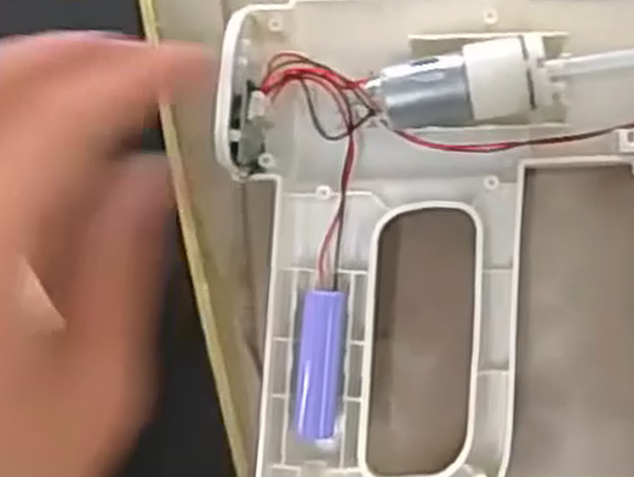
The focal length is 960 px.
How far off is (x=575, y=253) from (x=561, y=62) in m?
0.072

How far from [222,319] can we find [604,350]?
14.0 cm

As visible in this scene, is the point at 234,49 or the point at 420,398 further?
the point at 420,398

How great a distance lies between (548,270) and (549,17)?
9.3 cm

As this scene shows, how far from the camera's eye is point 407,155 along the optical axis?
365 millimetres

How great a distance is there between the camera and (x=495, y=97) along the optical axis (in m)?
0.321

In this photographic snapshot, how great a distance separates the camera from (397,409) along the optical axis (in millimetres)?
359

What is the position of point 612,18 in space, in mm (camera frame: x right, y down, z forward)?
(107, -79, 335)

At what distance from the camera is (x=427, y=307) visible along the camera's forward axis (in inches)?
14.20

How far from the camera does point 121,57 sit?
0.833 ft

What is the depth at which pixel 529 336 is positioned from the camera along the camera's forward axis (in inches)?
13.92

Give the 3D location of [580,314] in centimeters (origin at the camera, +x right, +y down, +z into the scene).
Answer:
(9.7, 2.8, 35.0)

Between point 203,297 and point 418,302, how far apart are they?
0.079 meters

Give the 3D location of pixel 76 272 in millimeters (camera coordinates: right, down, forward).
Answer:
(-57, 8, 243)

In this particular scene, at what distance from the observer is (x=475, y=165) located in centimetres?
36.0

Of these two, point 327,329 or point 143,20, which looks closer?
point 327,329

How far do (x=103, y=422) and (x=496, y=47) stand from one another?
6.73 inches

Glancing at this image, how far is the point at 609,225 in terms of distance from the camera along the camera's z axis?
34.7 cm

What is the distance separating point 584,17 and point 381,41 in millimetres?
79

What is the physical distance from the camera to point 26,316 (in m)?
0.231
